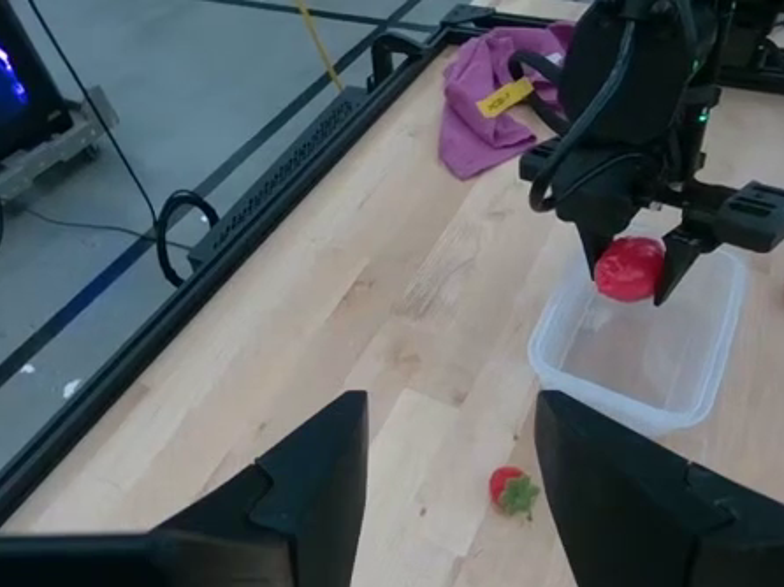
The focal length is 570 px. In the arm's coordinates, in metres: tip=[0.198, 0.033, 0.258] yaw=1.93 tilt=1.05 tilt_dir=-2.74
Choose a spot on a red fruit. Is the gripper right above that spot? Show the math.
Red fruit: pixel (630, 266)
Where the gripper would land: below the picture
Error right in the picture ≈ 0.134 m
Error up in the picture ≈ 0.229 m
Picture right, in the arm's axes = (cos(yaw), sin(yaw)) = (cos(1.93), sin(1.93)) = (-0.352, 0.936)
Picture up, in the arm's axes = (-sin(yaw), cos(yaw)) = (-0.936, -0.352)
Move = error right × picture right + error up × picture up = 0.134 × (-0.352, 0.936) + 0.229 × (-0.936, -0.352) = (-0.262, 0.045) m
Target = tip + move = (0.198, 0.033) + (-0.262, 0.045) = (-0.064, 0.078) m
Distance to move = √((-0.262)² + 0.045²) = 0.266 m
Lined up (within 0.02 m)? 0.266 ≥ 0.02, so no
